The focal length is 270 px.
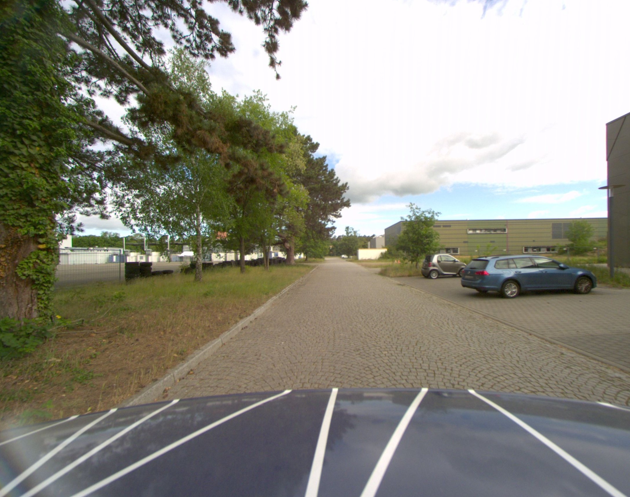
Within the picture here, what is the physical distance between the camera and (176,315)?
262 inches

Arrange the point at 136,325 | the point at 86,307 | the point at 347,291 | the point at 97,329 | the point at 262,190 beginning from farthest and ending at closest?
the point at 347,291 → the point at 86,307 → the point at 262,190 → the point at 136,325 → the point at 97,329

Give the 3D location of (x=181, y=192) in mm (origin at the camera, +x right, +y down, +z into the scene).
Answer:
(-6185, -2647, 13205)

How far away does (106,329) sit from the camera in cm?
530

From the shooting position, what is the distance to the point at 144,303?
24.7ft

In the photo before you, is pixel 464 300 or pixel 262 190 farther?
pixel 464 300

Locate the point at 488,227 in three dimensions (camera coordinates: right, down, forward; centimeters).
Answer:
(4725, -569, 6811)

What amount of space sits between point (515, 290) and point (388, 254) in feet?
159

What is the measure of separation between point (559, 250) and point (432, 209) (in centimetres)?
6034

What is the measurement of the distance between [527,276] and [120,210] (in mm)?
14372

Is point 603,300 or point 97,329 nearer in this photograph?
point 97,329

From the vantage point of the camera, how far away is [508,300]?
8.46 metres

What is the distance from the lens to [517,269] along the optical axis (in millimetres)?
8636

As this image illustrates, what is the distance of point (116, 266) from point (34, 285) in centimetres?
1335

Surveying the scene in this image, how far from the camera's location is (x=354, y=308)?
26.3 feet

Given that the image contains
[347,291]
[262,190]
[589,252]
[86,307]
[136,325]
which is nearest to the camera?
[136,325]

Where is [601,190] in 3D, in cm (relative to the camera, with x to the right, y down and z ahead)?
(1255, -253, 1059)

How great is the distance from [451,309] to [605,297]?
555 centimetres

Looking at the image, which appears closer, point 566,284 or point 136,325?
point 136,325

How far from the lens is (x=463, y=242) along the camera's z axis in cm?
6880

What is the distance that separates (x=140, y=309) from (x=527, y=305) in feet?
36.5

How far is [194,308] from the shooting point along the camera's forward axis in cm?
732

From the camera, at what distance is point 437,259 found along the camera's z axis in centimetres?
1599
